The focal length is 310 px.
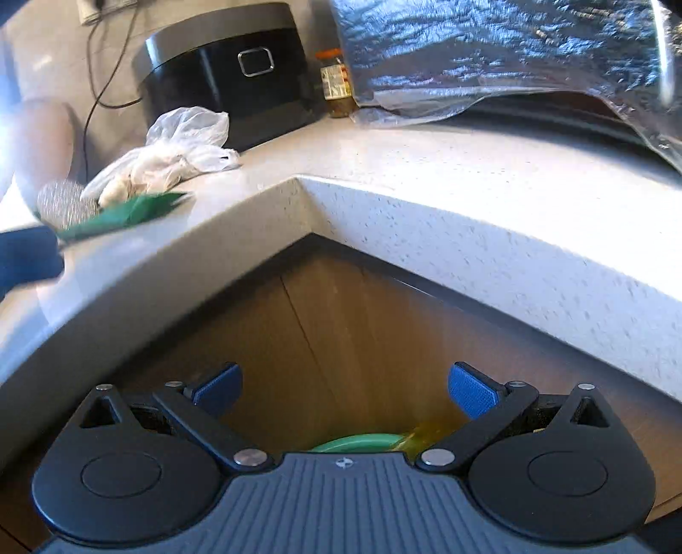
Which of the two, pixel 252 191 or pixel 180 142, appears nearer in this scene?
pixel 252 191

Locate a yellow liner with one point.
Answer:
(426, 433)

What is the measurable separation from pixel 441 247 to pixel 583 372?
0.373ft

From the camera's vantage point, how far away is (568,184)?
0.512 ft

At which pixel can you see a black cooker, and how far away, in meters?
[230,68], 0.328 meters

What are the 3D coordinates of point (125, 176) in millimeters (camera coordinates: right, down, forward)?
(-277, -146, 319)

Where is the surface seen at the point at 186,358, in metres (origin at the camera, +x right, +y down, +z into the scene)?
(-0.129, 0.056, 0.237)

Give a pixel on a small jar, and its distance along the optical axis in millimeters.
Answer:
(337, 83), 415 millimeters

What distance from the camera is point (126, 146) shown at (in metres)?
0.56

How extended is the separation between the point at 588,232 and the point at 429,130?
232 mm

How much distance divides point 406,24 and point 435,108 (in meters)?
0.10

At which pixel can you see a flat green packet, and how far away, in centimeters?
[128,211], 26.3 centimeters

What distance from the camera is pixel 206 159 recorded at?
12.93 inches

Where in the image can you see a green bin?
(358,443)

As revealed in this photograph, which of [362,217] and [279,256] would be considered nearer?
[362,217]

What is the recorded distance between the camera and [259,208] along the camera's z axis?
22.6 cm

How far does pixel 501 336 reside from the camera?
18.7cm

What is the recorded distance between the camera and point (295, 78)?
39.6 cm

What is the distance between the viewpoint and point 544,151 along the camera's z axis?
0.21 m

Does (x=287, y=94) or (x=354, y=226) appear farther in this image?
(x=287, y=94)

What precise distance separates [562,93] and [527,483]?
0.924ft

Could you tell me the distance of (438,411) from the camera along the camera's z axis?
0.30 metres

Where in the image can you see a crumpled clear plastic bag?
[179,149]
